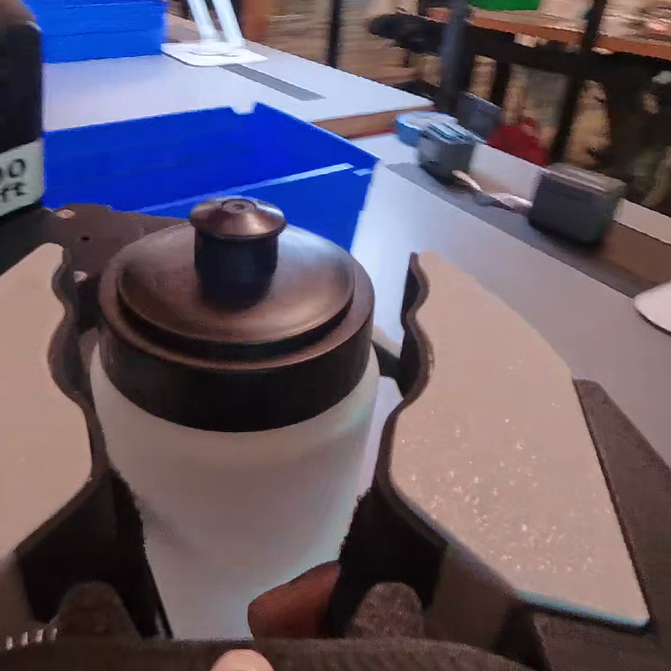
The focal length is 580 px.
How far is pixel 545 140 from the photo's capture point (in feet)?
7.86

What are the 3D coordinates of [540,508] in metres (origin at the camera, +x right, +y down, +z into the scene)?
(0.023, 0.020, 0.078)

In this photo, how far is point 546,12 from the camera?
7.012 ft

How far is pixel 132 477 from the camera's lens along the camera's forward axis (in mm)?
130

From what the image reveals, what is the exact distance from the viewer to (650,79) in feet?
5.72

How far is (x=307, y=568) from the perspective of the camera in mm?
155

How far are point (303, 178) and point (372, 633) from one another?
423 mm

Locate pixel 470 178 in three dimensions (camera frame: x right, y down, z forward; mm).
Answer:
(160, -205, 765)

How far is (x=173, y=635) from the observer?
0.15 metres

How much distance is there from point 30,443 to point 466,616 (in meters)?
0.06

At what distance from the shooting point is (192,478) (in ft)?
0.41

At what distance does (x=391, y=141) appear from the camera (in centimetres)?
85.7
